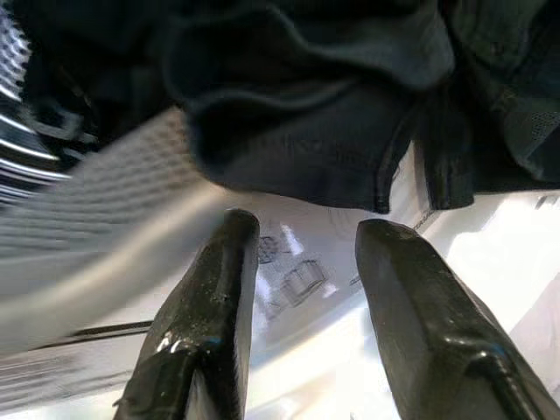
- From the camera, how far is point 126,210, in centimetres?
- About 13.7 cm
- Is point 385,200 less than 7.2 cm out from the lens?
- No
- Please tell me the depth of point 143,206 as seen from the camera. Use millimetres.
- About 136 mm
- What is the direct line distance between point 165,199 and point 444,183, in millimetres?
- About 128 mm
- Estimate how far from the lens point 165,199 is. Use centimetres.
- About 13.2 cm
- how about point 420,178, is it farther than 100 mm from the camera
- Yes
